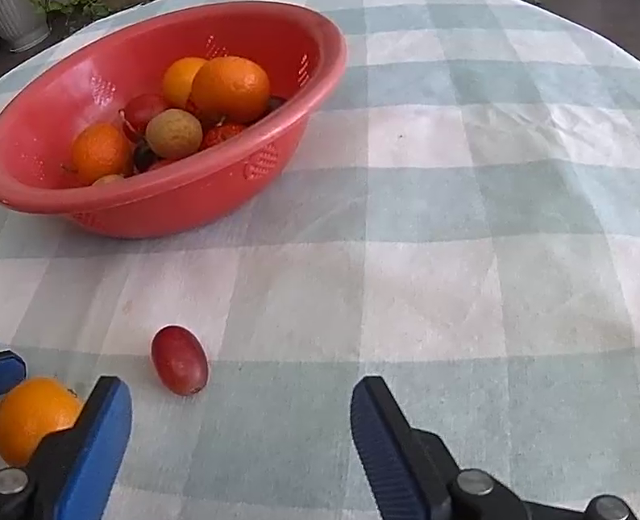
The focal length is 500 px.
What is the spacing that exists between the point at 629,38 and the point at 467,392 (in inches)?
64.95

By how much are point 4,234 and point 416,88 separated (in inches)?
10.46

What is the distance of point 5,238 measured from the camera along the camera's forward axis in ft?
0.817

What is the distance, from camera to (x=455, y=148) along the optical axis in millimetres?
245

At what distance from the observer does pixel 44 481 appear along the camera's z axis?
2.57 inches

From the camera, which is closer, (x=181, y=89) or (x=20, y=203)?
(x=20, y=203)

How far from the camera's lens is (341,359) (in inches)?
6.95

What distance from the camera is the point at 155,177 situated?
0.539ft

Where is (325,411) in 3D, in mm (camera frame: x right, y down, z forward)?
(3, 52, 164)

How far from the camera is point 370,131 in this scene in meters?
0.262

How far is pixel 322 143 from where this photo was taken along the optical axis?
26.0cm

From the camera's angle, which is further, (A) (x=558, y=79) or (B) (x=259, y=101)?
(A) (x=558, y=79)

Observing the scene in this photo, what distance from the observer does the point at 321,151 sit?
0.839ft

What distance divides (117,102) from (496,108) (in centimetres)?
23.8

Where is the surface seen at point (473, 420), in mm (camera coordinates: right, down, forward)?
(53, 53, 155)

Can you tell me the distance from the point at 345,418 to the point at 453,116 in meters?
0.180

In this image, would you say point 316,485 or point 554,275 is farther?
point 554,275

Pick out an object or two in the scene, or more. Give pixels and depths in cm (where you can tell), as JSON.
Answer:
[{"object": "bowl", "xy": [155, 202]}, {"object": "red fruit", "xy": [181, 359], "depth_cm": 16.8}, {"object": "round table", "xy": [558, 226], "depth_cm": 20.1}]
